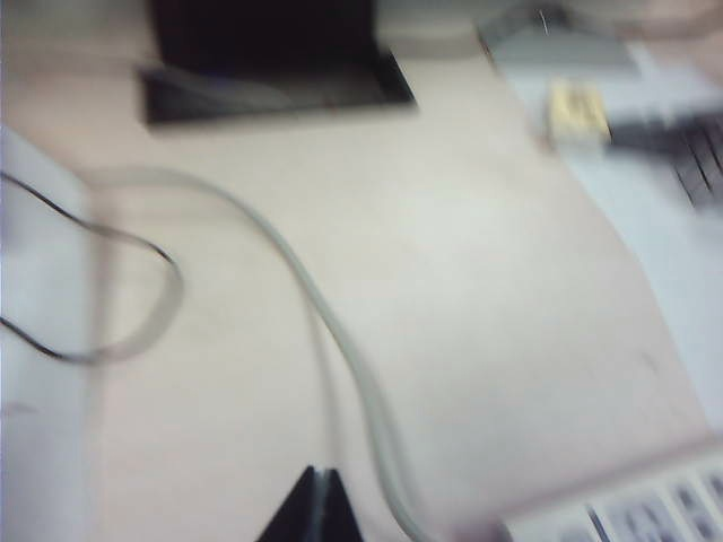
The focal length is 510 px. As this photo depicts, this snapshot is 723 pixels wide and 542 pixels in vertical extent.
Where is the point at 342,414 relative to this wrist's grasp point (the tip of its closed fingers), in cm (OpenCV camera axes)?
(-0.9, 5.3, 23.3)

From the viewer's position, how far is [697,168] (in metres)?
0.506

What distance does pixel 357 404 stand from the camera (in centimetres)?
33.3

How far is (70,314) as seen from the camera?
1.087ft

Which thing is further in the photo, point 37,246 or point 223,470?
point 37,246

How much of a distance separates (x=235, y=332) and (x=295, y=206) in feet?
0.424

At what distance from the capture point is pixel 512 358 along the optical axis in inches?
14.43

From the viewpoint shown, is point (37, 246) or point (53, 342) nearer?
point (53, 342)

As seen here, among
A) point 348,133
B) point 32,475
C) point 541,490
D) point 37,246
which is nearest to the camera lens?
point 32,475

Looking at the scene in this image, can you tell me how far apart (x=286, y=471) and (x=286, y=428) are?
0.026 meters

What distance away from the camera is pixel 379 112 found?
0.524 metres

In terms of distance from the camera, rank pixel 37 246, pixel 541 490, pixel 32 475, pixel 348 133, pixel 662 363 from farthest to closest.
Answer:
pixel 348 133 → pixel 662 363 → pixel 37 246 → pixel 541 490 → pixel 32 475

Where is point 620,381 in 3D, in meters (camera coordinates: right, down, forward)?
(0.177, 0.077, 0.365)

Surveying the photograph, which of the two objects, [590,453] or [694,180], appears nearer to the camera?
[590,453]

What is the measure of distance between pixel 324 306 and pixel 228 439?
0.370ft

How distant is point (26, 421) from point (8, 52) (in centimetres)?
42.4

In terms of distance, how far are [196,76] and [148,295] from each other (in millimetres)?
271

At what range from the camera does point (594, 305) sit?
0.404 metres

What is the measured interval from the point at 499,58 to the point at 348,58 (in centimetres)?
18.1

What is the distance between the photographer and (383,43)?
0.605 metres

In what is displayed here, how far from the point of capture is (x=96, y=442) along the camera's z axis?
0.987 feet

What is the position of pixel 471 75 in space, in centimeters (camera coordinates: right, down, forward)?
(11.4, -22.4, 58.4)

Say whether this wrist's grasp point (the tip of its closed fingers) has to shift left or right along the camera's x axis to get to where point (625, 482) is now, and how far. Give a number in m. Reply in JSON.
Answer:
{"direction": "right", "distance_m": 0.151}

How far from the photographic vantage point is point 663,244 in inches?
17.80

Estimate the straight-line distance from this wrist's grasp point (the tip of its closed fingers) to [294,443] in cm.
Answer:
23.2

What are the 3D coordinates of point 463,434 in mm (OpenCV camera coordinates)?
(59, 104, 329)

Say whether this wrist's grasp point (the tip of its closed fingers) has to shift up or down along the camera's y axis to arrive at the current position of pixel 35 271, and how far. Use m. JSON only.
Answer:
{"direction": "up", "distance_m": 0.038}
